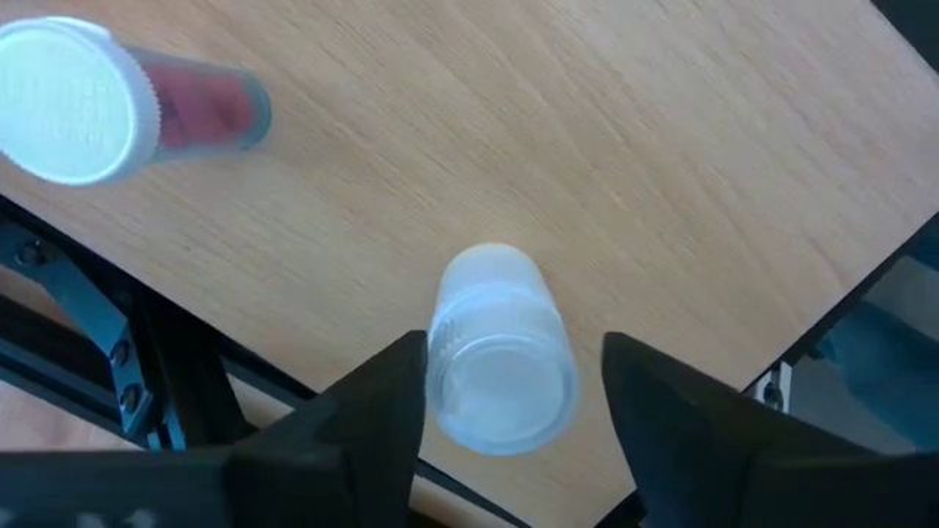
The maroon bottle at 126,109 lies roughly 9 cm from the fingertips.
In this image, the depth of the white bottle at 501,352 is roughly 9 cm.
